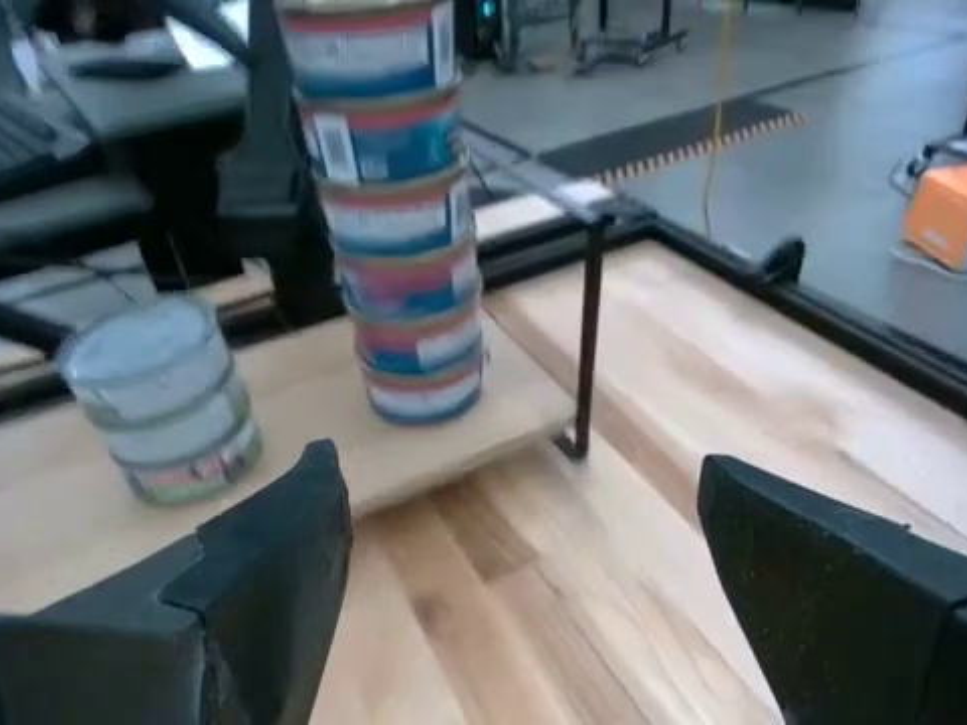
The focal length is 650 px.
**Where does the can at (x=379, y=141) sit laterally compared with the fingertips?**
left: 0.056 m

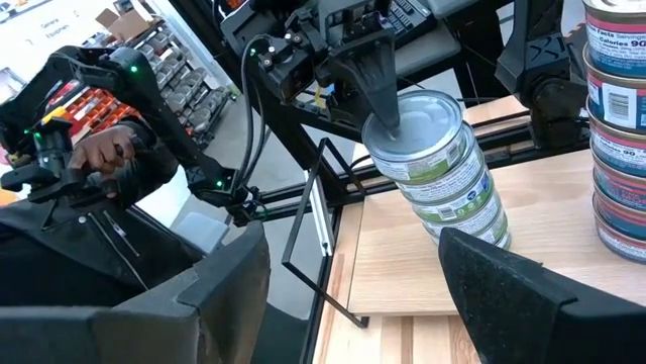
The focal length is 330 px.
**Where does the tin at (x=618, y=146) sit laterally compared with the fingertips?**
right: 0.179 m

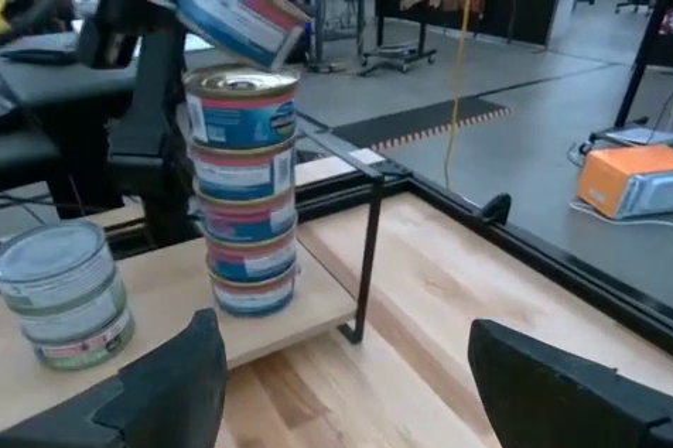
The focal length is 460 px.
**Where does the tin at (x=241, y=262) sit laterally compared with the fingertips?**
left: 0.071 m

